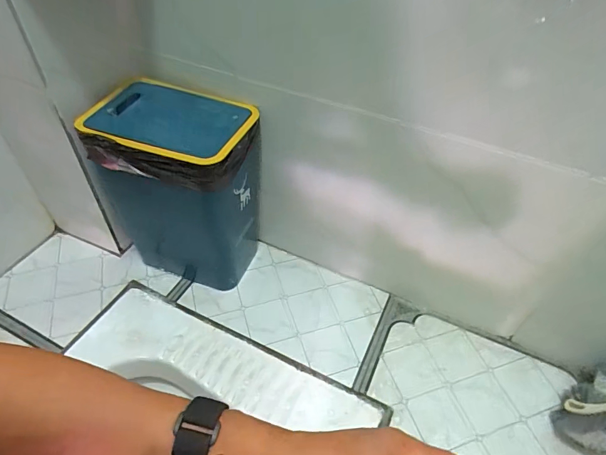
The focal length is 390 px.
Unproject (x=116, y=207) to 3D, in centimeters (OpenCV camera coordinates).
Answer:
(-32.6, -3.6, 68.2)

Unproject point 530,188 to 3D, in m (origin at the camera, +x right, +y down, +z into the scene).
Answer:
(0.317, -0.054, 0.543)

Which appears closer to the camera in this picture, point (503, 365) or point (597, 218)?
point (597, 218)

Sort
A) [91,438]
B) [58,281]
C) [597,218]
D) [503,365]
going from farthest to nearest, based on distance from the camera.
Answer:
1. [58,281]
2. [503,365]
3. [597,218]
4. [91,438]

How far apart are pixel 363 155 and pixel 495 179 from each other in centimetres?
19.8

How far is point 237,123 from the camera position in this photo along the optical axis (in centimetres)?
61.2

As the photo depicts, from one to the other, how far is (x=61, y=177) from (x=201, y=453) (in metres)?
0.66

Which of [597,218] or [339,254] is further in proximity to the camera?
[339,254]

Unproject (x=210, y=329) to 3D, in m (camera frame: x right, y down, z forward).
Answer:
(-0.176, 0.194, 0.742)

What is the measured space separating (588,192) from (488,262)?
7.57 inches

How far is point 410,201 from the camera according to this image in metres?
0.66

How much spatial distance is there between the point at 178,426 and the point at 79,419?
0.06 meters

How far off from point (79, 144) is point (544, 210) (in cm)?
69.5

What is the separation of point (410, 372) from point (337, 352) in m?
0.13

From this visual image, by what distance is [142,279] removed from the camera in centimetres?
79.9

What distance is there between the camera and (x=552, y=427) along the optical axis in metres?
0.64

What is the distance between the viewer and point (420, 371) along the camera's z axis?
0.70 metres

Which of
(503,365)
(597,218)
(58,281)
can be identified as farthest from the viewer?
(58,281)

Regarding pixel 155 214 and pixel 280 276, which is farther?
pixel 280 276

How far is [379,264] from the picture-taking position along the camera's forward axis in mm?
782

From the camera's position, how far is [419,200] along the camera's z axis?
25.66 inches

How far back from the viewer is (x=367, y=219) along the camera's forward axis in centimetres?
72.2

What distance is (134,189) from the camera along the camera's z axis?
0.63 meters
